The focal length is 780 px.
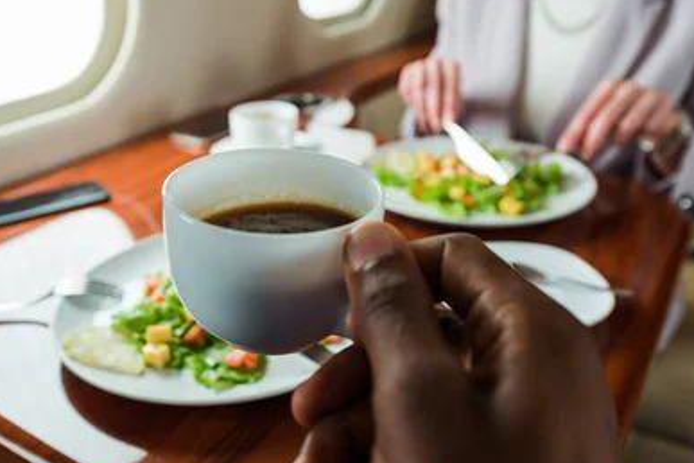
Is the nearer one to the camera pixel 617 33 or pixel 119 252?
pixel 119 252

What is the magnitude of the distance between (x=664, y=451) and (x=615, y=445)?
105 centimetres

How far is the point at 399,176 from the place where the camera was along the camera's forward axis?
3.40ft

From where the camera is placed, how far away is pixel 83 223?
36.5 inches

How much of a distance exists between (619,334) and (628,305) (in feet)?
0.20

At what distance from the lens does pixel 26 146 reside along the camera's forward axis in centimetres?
106

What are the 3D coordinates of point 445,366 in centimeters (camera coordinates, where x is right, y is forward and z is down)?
(4, 36, 6)

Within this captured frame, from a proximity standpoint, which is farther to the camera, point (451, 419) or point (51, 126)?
point (51, 126)

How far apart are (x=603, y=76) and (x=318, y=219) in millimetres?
1009

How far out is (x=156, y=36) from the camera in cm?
125

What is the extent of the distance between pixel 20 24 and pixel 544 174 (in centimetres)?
78

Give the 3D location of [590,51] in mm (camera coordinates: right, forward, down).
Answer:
(403, 1318, -299)

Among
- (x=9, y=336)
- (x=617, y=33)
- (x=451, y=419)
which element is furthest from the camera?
(x=617, y=33)

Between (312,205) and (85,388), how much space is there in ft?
0.87

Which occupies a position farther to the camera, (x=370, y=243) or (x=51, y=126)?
(x=51, y=126)

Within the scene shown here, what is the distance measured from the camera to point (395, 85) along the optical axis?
185 cm

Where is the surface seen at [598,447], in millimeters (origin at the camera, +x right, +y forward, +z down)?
(120, 388, 104)

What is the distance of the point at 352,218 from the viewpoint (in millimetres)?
466

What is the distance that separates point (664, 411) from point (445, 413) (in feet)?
3.56

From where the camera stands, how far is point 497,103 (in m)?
1.41

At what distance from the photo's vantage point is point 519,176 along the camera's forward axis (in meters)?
1.02

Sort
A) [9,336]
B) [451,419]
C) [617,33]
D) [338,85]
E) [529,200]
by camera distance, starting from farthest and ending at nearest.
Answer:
1. [338,85]
2. [617,33]
3. [529,200]
4. [9,336]
5. [451,419]

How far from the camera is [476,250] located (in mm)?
433
